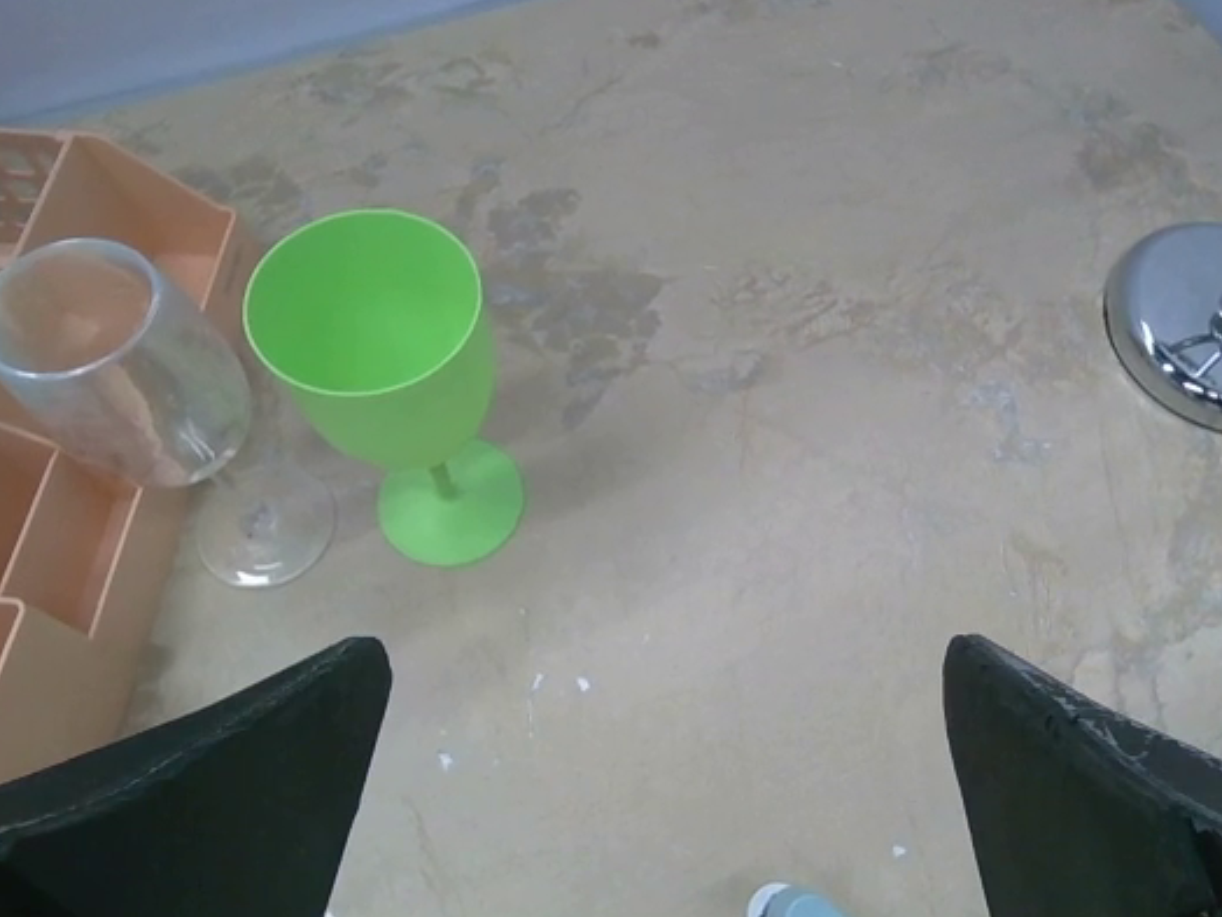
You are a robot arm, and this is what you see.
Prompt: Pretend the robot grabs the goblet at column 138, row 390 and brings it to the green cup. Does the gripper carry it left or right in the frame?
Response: right

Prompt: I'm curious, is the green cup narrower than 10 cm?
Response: yes

